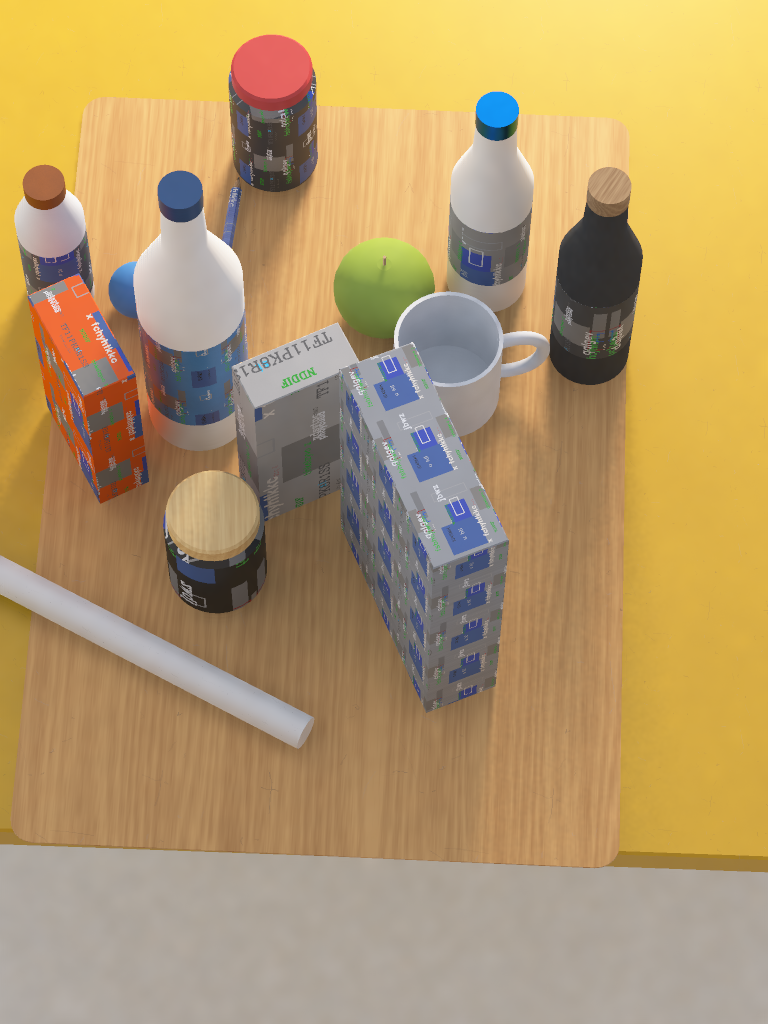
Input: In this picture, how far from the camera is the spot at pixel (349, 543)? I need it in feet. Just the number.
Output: 7.8
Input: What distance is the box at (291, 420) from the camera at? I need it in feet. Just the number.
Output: 7.5
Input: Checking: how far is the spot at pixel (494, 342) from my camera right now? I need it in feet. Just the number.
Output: 7.9
